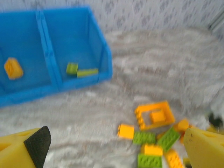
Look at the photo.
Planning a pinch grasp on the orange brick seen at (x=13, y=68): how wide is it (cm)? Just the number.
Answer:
4.2
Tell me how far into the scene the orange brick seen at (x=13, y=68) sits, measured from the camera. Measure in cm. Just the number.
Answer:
37.9
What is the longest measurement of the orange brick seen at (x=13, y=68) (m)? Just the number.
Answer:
0.061
